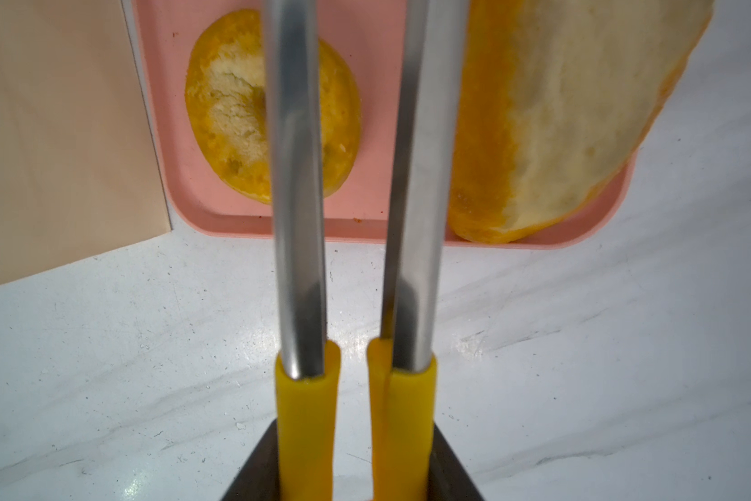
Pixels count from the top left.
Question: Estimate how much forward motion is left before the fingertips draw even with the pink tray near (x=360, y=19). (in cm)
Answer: 13.8

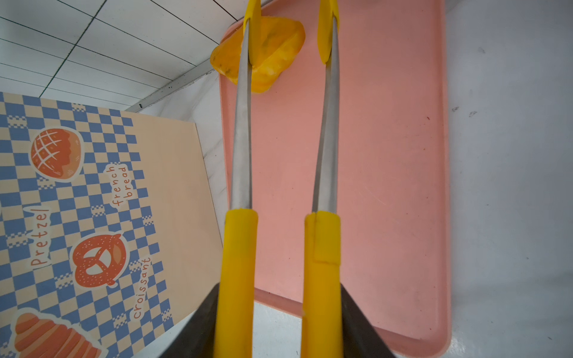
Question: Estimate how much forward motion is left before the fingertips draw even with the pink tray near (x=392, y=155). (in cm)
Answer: 12.8

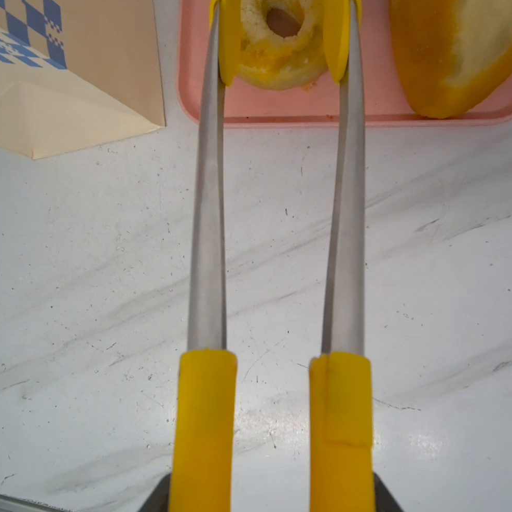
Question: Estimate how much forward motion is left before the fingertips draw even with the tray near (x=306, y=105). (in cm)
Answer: 24.2

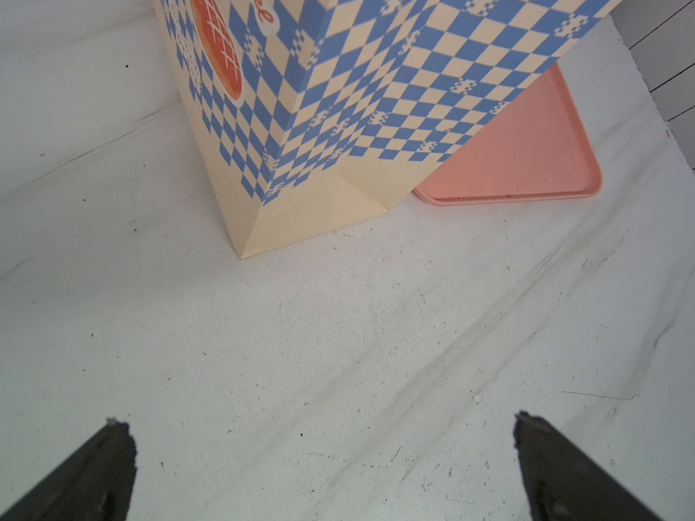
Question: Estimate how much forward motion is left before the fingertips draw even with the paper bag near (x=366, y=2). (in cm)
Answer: 6.5

